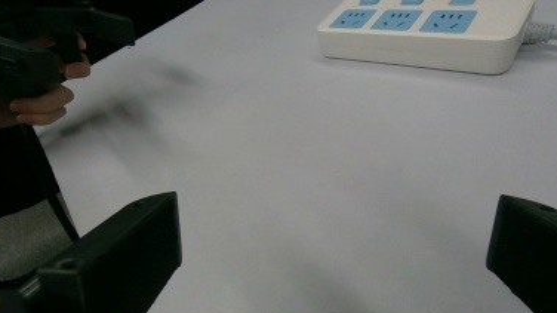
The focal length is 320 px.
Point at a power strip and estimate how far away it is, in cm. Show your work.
Position in the image: (449, 34)
Opposite edges: (319, 37), (522, 37)
Span in the image = 522 - 319 = 203 px
Physical span ~ 16.0 cm
Distance from the camera = focal length * physical span / span in the image = 320 * 16.0 / 203 = 25.2 cm
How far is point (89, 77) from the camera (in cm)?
47.3
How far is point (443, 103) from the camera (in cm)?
23.2
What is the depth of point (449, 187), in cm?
18.7
